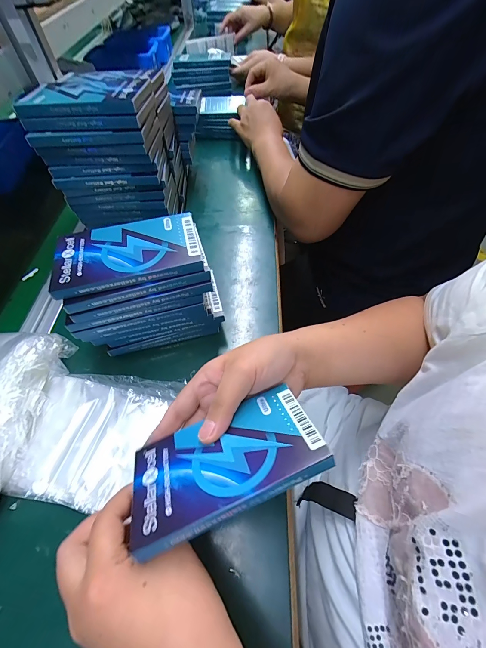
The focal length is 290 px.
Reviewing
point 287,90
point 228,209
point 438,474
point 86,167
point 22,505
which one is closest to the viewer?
point 438,474

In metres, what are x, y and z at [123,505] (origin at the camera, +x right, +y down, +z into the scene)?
(-0.084, 0.128, 0.207)

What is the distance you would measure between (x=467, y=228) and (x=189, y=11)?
4.830 ft

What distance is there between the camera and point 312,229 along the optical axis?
0.421 m

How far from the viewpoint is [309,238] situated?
1.426ft

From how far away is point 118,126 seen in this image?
1.061 ft

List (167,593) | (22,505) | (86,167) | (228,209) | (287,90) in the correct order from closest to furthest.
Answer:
(167,593) → (22,505) → (86,167) → (228,209) → (287,90)

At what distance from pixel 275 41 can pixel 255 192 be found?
5.053 ft

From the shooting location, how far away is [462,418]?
18.9cm

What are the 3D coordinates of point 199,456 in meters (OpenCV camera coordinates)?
(-0.031, 0.095, 0.212)

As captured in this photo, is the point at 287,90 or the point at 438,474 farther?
the point at 287,90

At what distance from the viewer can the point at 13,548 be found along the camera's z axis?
254 millimetres

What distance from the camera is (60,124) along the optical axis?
326mm

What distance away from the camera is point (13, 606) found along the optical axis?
9.19 inches

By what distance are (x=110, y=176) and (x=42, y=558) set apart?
1.331ft

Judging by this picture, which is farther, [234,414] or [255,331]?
[255,331]

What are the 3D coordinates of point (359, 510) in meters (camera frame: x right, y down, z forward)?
(0.107, 0.171, 0.270)

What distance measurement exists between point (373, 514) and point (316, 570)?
0.343ft

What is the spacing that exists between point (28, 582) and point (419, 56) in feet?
1.831

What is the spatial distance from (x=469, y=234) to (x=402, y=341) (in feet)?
0.937

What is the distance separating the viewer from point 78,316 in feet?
0.892

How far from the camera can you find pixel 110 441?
292 millimetres
